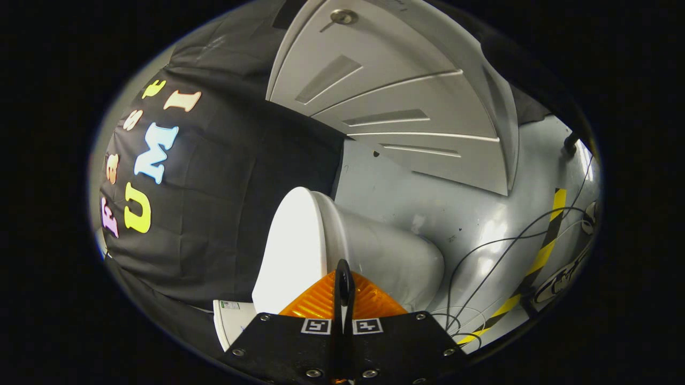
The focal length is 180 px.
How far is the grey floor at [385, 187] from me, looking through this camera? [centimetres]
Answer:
68.6 cm
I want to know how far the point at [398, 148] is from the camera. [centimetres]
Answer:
39.1 cm
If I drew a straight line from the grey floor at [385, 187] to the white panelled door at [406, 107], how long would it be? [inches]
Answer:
20.0 in
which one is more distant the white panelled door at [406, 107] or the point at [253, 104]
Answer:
the point at [253, 104]
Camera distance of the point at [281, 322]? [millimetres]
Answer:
60 mm
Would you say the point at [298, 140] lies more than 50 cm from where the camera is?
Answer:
yes
